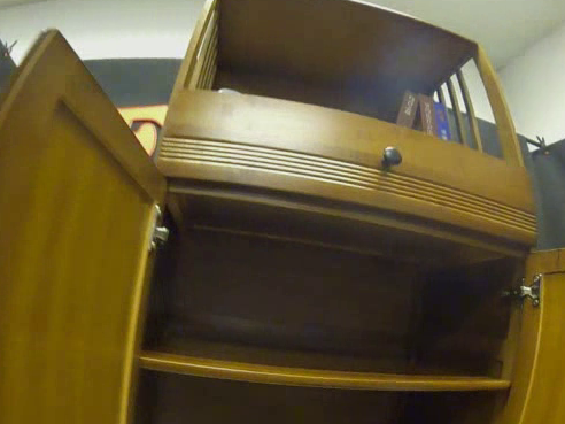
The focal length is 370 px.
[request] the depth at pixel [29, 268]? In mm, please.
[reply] About 163 millimeters.
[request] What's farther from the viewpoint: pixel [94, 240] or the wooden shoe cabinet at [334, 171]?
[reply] I'd go with the wooden shoe cabinet at [334, 171].
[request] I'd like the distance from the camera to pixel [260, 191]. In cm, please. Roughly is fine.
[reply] About 44 centimeters from the camera.
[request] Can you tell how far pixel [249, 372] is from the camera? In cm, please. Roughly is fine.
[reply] It's roughly 36 centimeters from the lens.
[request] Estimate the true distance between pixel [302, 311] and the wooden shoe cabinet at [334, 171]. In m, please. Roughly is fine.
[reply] About 0.41 meters.
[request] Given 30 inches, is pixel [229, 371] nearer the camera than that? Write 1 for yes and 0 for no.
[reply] 1
